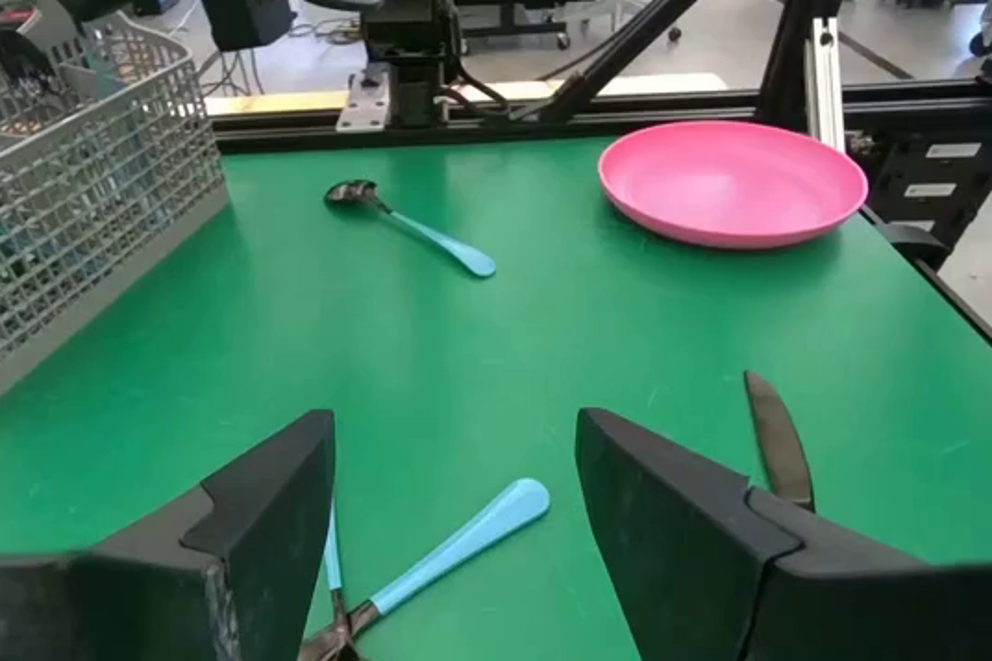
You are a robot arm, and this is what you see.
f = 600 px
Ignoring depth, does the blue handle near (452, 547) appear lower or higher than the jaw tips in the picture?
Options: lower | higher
lower
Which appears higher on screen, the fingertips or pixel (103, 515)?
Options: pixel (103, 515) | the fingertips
the fingertips
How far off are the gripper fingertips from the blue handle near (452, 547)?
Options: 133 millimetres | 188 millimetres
188 millimetres
